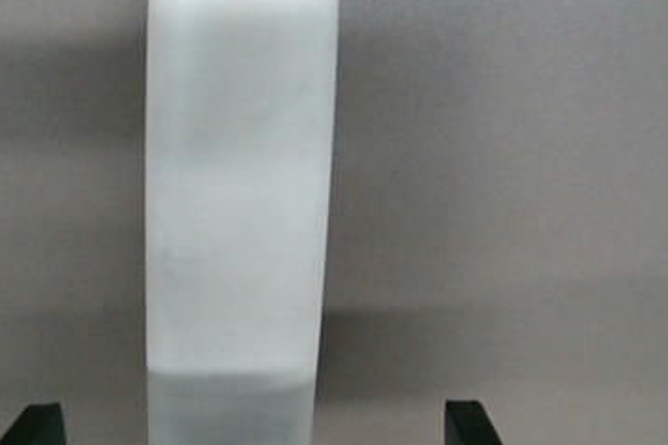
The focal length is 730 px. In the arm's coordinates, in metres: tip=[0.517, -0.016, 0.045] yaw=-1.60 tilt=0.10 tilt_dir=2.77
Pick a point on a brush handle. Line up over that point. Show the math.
Brush handle: at (242, 0)
Spot straight below the gripper: (255, 423)
Error right in the picture ≈ 0.000 m
Error up in the picture ≈ 0.093 m
Picture right, in the arm's axes = (cos(yaw), sin(yaw)) = (cos(-1.60), sin(-1.60)) = (-0.029, -1.000)
Picture up, in the arm's axes = (-sin(yaw), cos(yaw)) = (1.000, -0.029)
Move = error right × picture right + error up × picture up = 0.000 × (-0.029, -1.000) + 0.093 × (1.000, -0.029) = (0.093, -0.003) m
Goal = tip + move = (0.517, -0.016) + (0.093, -0.003) = (0.610, -0.019) m
Length of the move = √(0.093² + (-0.003)²) = 0.093 m
Lined up before the move (within 0.02 m)? 0.093 ≥ 0.02, so no
